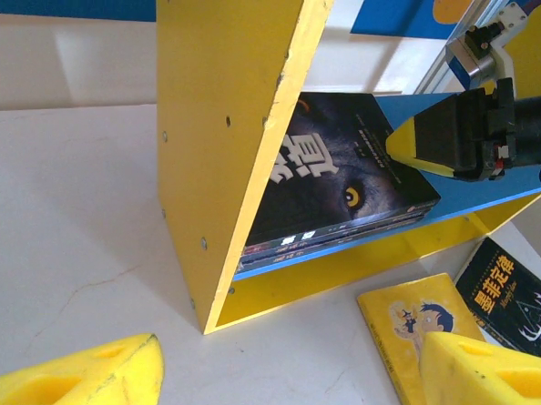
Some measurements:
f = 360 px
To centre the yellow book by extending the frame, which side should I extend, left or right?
right
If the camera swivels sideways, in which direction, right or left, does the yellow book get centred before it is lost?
right
